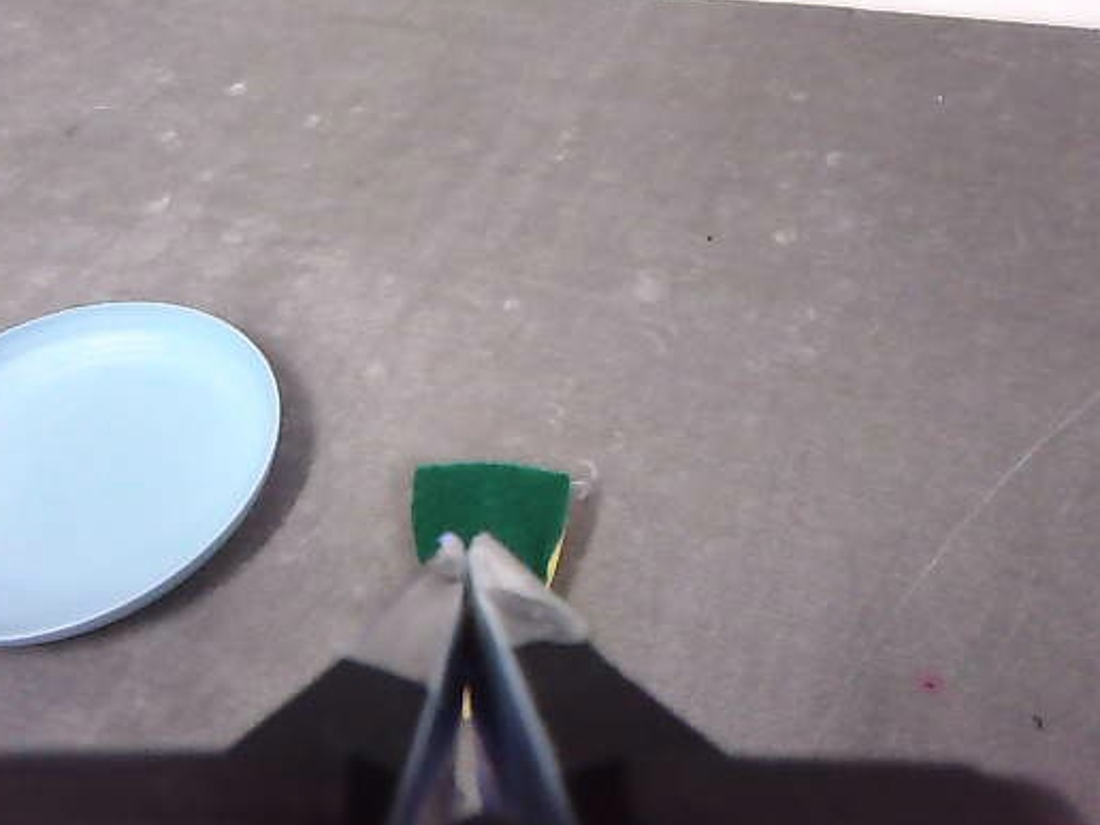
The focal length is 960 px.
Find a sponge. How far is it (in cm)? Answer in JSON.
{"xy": [510, 502], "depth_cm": 39.6}
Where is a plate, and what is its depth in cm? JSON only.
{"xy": [79, 459], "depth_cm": 47.7}
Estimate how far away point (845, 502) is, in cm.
42.3
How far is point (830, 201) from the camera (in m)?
0.565
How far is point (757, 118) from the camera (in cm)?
63.2
